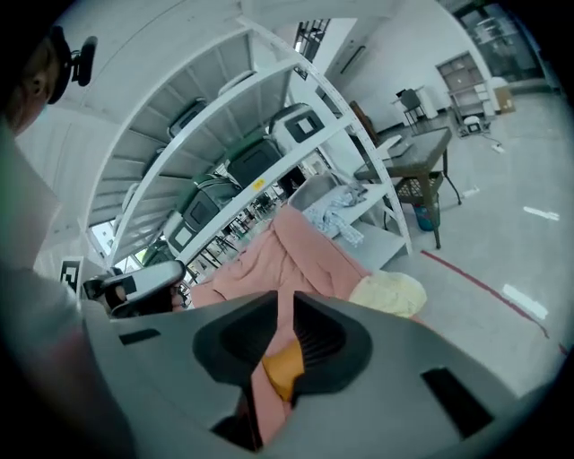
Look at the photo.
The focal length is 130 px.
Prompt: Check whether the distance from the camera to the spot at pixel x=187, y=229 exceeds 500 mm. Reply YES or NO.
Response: YES

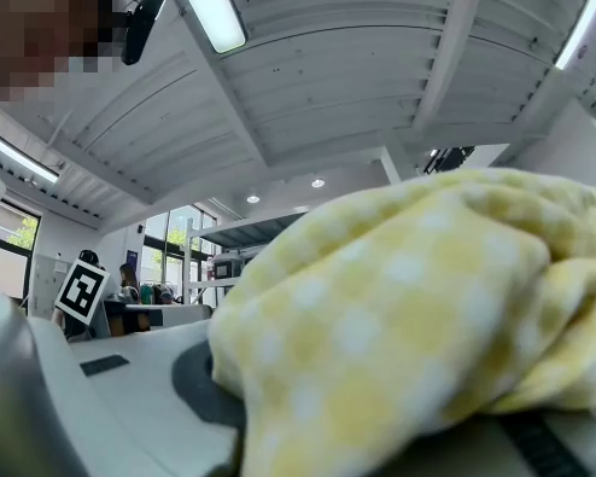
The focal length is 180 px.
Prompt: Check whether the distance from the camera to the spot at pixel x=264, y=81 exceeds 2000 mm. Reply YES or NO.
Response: NO

